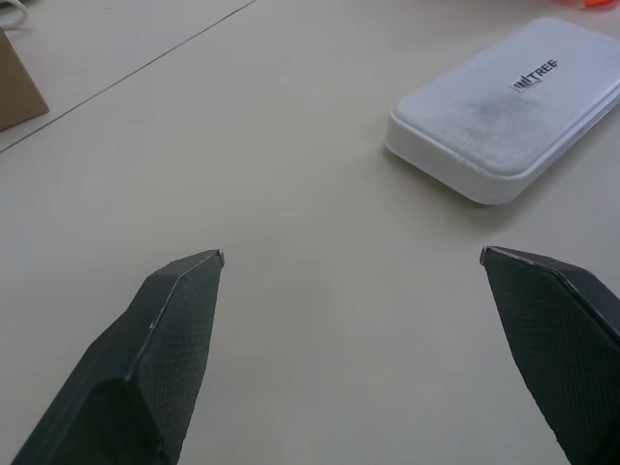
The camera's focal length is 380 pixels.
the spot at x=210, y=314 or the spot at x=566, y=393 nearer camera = The spot at x=566, y=393
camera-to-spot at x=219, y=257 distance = 10.0 centimetres
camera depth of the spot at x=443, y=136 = 20.4 centimetres
